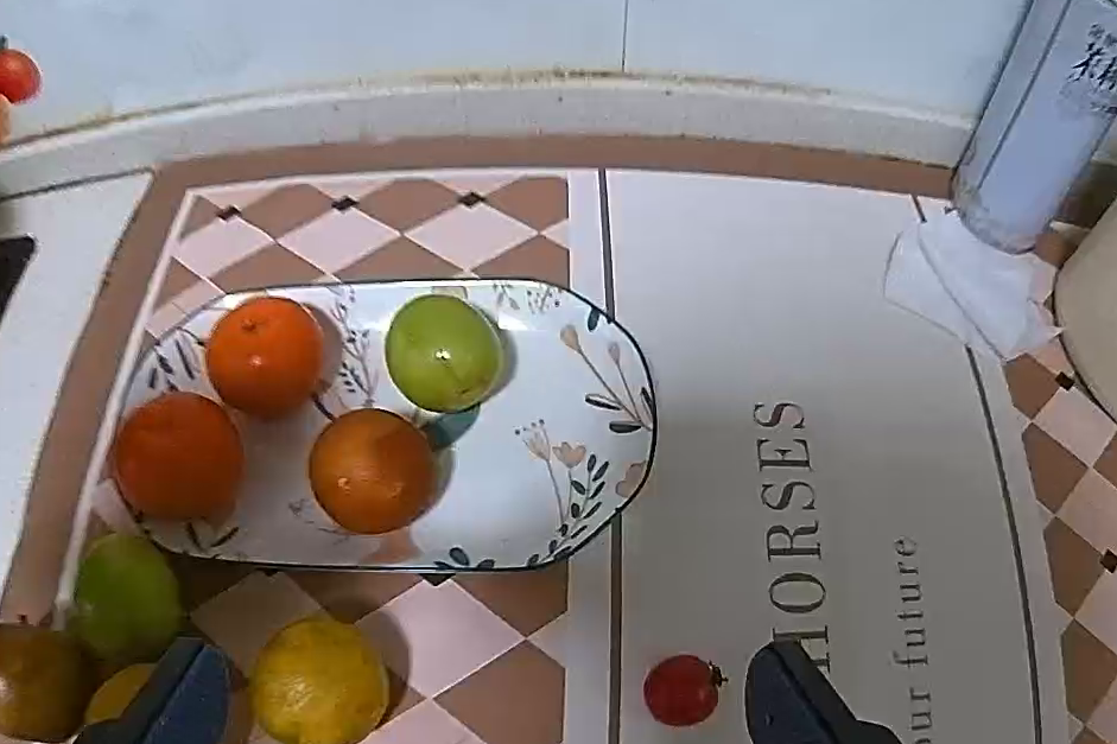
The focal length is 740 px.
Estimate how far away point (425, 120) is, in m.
0.46
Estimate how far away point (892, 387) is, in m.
0.36
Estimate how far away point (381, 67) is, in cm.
43.3
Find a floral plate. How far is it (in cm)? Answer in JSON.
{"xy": [551, 459], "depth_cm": 35.1}
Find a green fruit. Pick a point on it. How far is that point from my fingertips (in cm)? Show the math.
Where the fingertips would meet: at (490, 650), depth ~ 12.9 cm
Green fruit: at (439, 347), depth ~ 33.1 cm
Forward = object depth - fingertip depth = 33.1 - 12.9 = 20.2 cm
Right of the fingertips ~ -2.1 cm
Down from the fingertips ~ -8.3 cm
Straight-line distance = sqrt(forward**2 + right**2 + down**2) = sqrt(20.2**2 + (-2.1)**2 + (-8.3)**2) = 21.9 cm
